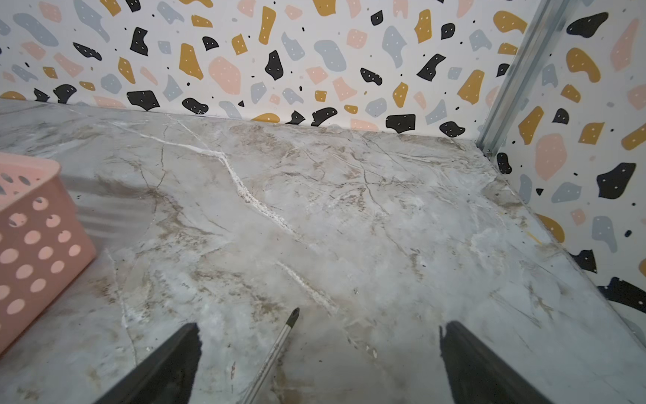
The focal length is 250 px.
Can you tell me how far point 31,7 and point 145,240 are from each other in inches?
18.18

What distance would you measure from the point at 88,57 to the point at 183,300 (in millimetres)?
490

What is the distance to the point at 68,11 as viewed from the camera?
390 mm

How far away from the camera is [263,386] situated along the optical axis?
0.544 ft

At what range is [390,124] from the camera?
479 mm

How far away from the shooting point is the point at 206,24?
39.4 cm

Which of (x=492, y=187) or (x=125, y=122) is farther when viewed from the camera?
(x=125, y=122)

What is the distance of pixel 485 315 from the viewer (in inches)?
8.31

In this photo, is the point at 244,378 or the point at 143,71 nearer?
the point at 244,378

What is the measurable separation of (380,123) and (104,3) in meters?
0.488

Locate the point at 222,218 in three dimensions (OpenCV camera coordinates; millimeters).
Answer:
(-107, 16, 269)

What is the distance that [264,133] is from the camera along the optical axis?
0.413 meters

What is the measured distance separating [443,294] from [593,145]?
0.933 feet

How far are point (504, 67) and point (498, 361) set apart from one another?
493mm

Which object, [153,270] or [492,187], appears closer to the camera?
[153,270]

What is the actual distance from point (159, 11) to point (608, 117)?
634 mm

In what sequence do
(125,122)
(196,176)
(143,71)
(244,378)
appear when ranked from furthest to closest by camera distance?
1. (143,71)
2. (125,122)
3. (196,176)
4. (244,378)

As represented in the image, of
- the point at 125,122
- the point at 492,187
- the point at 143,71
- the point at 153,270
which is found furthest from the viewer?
the point at 143,71

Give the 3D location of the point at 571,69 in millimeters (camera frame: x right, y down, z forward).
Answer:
(343, -172, 340)

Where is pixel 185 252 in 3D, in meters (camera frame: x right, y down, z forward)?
(-0.128, 0.043, 0.235)

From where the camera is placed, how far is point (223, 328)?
18.9cm

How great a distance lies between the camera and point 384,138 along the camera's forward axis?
0.428 metres

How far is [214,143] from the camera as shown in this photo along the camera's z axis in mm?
376
